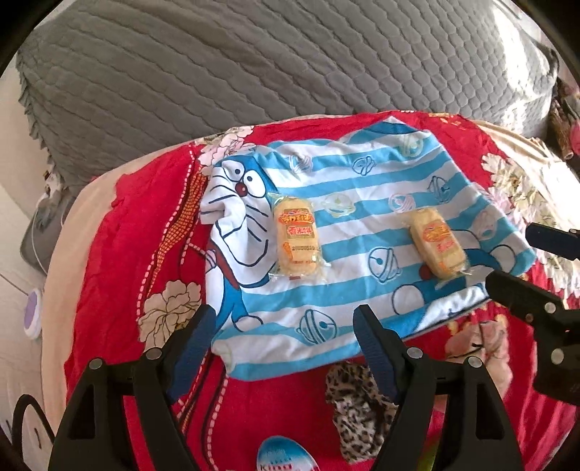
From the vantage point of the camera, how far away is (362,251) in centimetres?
22.5

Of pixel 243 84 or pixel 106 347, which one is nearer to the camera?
pixel 106 347

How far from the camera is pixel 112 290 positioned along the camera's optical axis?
217mm

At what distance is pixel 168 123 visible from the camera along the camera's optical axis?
1.263 ft

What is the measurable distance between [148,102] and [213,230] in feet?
1.295

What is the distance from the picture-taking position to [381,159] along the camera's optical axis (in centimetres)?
26.4

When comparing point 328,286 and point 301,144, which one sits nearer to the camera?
point 328,286

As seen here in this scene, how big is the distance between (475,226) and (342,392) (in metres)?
0.234

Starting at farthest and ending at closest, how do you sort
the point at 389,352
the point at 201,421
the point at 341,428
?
the point at 201,421
the point at 341,428
the point at 389,352

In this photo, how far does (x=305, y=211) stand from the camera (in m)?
0.232

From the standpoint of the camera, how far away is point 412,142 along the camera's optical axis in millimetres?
239

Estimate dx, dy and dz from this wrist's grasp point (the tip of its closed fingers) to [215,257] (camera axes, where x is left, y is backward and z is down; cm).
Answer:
(6.3, -6.1, -2.6)

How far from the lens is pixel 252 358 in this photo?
0.146 m

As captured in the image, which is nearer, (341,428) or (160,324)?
(341,428)

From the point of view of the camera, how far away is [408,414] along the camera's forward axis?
4.5cm

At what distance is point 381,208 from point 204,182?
0.781 feet

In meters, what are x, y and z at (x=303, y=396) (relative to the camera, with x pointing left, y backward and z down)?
(-0.015, -0.167, 0.132)

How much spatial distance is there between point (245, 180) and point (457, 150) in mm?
370

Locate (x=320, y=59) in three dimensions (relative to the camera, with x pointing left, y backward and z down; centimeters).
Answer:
(-6.9, -34.2, -39.2)

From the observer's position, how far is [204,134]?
430 mm

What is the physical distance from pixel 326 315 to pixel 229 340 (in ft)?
0.301

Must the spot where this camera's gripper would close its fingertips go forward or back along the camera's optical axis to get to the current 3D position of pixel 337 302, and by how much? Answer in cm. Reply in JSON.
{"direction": "forward", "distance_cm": 7.5}

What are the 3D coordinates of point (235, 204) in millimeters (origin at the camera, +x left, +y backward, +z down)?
(52, -220, -44)

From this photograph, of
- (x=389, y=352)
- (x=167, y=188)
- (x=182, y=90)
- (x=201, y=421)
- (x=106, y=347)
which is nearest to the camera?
(x=389, y=352)

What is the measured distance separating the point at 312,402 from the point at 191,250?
20.7 centimetres

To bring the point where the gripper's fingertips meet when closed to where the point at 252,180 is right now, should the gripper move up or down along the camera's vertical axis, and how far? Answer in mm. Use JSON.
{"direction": "up", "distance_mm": 115}

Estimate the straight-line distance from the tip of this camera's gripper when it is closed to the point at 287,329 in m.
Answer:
0.055
